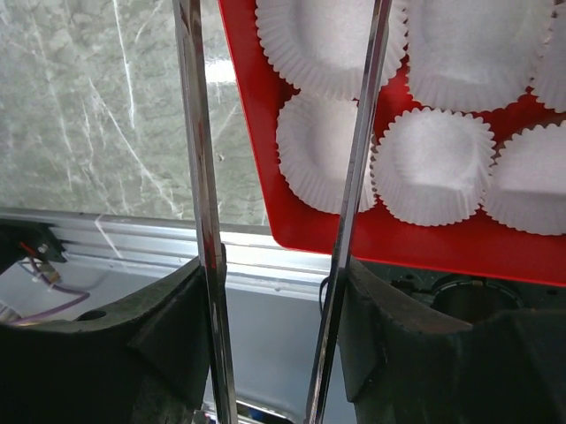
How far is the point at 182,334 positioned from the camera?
0.297ft

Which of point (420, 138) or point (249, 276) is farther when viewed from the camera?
point (249, 276)

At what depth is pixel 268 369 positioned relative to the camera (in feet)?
1.717

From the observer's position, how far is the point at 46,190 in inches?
15.96

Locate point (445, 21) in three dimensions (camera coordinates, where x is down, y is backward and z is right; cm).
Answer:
(-9.8, -17.9, 8.1)

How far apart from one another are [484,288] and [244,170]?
0.206m

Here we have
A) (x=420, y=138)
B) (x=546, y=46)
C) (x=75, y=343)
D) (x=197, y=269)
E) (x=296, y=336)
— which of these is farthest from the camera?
(x=296, y=336)

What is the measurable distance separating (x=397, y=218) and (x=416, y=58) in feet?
0.341

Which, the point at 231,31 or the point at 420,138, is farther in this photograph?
the point at 420,138

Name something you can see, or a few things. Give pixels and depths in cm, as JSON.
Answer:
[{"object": "box", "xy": [398, 238], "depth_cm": 22.9}]

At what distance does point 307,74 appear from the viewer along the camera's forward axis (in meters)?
0.202

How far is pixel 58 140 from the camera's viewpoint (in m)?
0.341

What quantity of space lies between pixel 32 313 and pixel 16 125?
0.539 metres

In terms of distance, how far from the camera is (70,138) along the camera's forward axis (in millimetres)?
333

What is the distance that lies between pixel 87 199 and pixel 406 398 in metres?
0.415

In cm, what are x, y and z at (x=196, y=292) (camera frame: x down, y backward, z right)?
(2.5, -10.4, -2.8)

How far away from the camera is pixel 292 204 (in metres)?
0.247

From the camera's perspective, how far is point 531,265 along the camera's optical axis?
0.201 m
